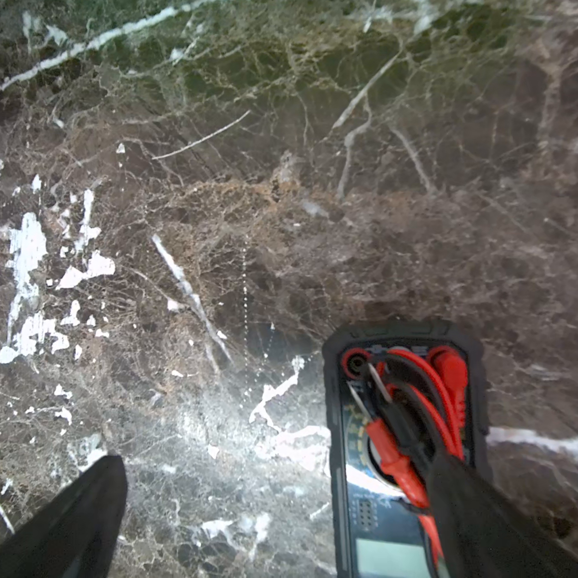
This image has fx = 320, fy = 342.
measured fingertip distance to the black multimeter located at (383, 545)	82mm
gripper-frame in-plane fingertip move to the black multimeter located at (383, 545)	right by 46mm and down by 66mm
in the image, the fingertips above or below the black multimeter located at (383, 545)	above
